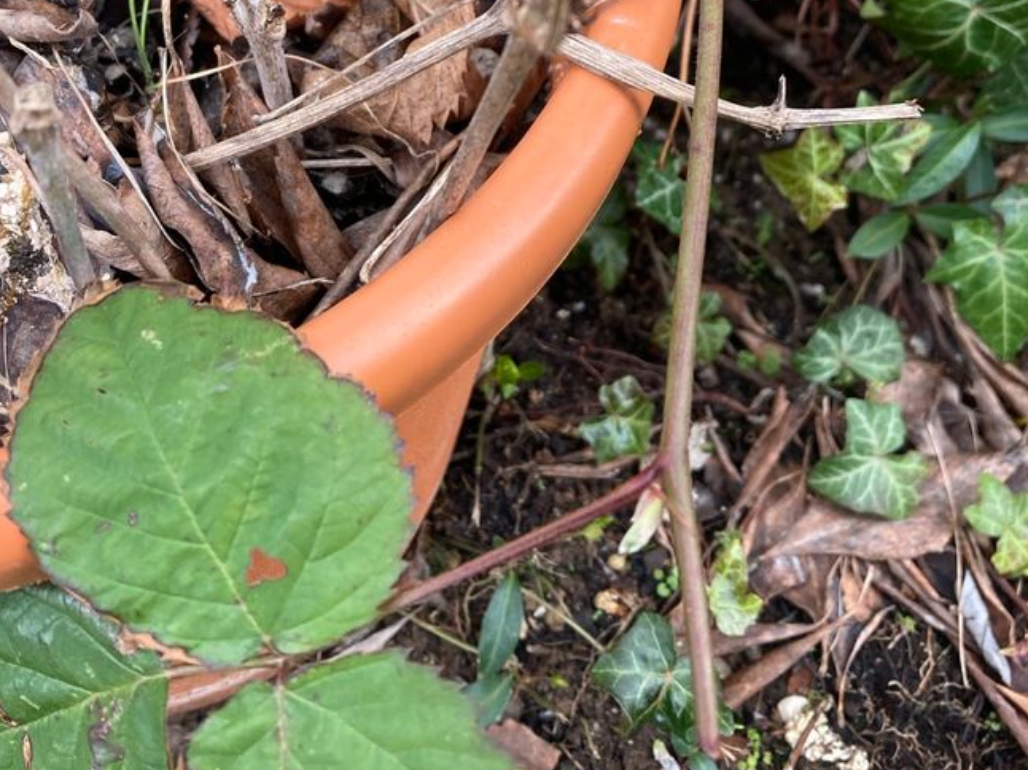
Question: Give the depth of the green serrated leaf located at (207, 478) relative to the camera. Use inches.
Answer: 14.0 inches

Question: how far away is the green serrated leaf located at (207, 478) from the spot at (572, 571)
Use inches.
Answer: 8.1 inches

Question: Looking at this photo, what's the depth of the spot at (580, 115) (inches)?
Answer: 15.4 inches

